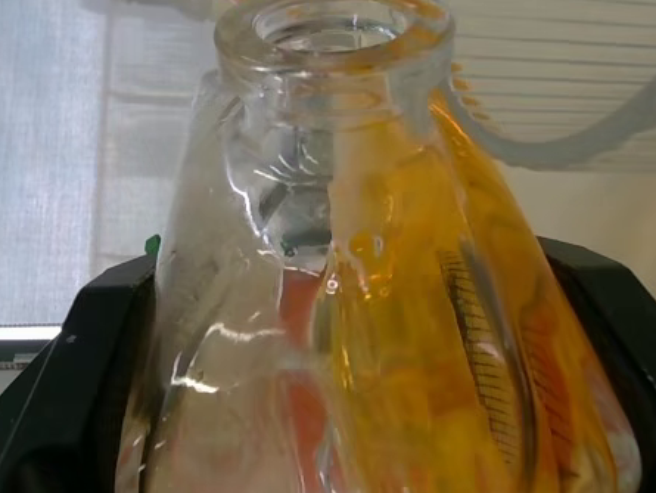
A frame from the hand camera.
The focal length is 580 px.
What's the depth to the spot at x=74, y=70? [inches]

31.6 inches

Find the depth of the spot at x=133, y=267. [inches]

3.2 inches

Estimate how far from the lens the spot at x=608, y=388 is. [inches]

2.7 inches

